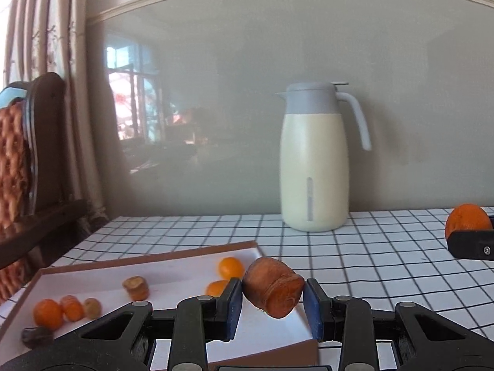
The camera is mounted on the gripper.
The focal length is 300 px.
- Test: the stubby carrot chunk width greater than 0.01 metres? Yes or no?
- yes
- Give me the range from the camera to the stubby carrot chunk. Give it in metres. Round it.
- about 0.14 metres
